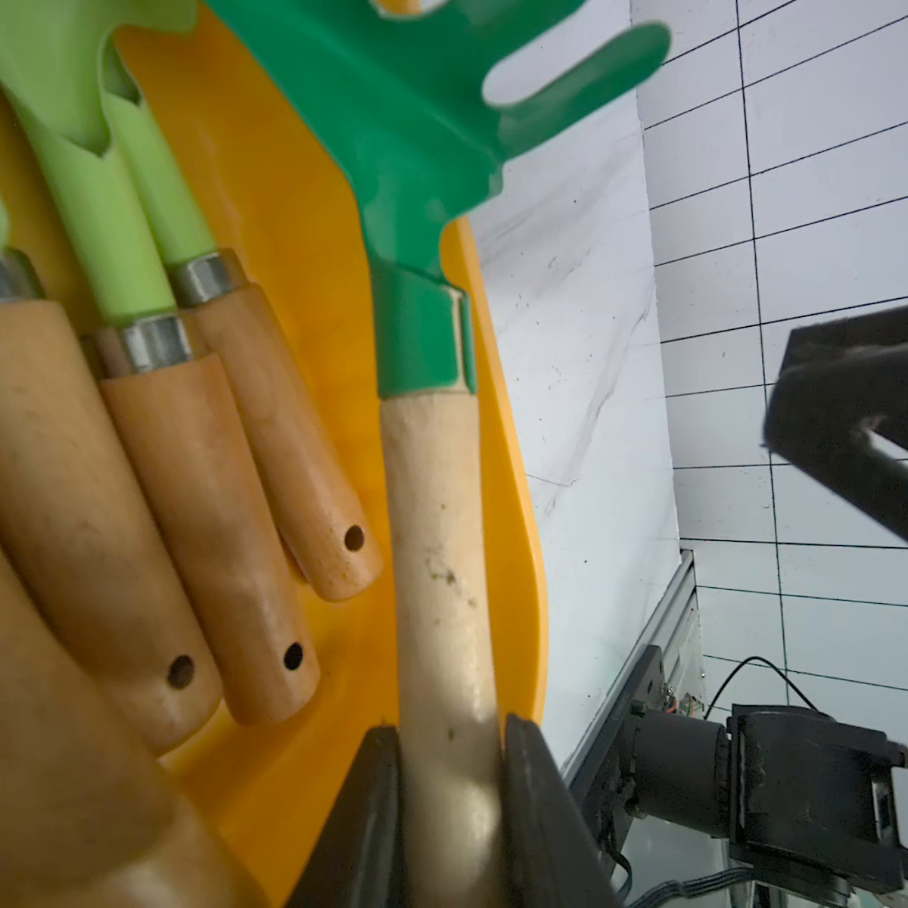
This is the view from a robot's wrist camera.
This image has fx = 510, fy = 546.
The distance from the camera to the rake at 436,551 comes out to 0.074m.
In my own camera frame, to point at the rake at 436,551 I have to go up.
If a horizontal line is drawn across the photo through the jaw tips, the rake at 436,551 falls above it.
